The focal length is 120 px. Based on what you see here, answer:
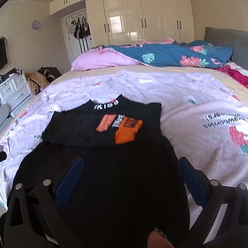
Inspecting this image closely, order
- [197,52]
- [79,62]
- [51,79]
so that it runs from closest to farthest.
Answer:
[197,52]
[79,62]
[51,79]

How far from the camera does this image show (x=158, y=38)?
2015 millimetres

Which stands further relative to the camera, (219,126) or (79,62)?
(79,62)

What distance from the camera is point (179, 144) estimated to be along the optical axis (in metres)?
0.243

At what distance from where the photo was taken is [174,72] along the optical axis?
706 mm

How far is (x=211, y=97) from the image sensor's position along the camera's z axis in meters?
0.386

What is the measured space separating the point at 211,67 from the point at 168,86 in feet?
2.597

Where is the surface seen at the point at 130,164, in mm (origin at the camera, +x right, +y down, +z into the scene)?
(12, 80, 221)

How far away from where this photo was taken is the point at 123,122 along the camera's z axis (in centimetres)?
31.2

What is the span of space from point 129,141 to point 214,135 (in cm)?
23.2

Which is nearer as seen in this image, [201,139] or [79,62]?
[201,139]

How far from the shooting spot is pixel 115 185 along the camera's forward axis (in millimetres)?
190

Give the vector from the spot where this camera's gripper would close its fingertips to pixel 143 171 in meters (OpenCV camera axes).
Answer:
(0.027, 0.050, 0.072)

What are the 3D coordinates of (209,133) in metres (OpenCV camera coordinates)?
(0.230, 0.026, 0.254)

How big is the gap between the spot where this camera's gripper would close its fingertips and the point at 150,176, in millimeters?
89

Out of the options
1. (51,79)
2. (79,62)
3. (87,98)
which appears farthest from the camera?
(51,79)

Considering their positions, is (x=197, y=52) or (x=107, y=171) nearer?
(x=107, y=171)

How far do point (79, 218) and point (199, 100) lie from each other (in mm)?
510

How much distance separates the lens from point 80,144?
28.9cm

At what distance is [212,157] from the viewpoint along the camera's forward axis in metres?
0.195

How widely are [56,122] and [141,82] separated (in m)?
0.442

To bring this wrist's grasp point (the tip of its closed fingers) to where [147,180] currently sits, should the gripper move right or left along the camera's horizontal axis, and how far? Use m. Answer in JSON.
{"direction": "right", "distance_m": 0.032}

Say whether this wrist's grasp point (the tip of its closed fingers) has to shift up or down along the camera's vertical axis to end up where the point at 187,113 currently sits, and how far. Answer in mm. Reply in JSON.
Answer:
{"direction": "up", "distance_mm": 71}

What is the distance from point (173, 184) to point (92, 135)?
0.227 m

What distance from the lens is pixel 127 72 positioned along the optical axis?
0.690 metres

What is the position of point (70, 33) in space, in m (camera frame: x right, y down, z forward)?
(-1.586, -2.586, 2.316)

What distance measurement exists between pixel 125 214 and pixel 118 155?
126 mm
